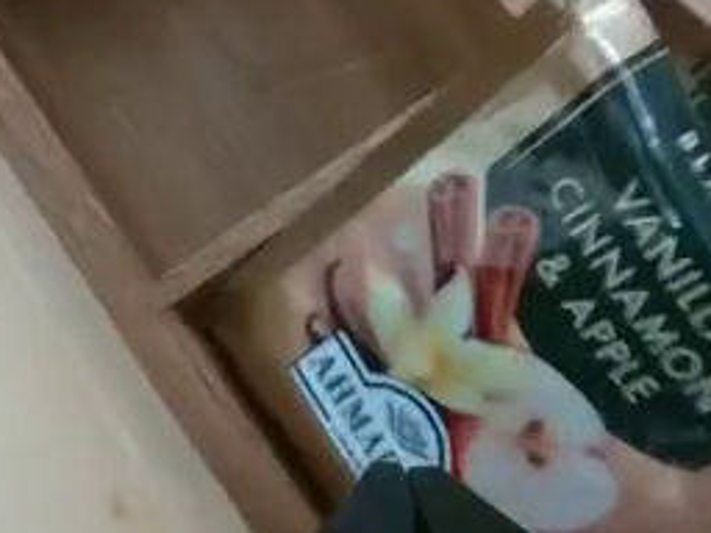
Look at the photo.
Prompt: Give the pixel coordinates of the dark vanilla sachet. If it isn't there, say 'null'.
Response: (648, 292)

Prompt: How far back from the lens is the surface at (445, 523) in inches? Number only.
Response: 3.4

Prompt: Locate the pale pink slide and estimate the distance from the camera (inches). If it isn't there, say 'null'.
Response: null

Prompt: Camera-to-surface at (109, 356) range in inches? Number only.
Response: 6.7

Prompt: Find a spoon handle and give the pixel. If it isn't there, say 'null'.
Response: null

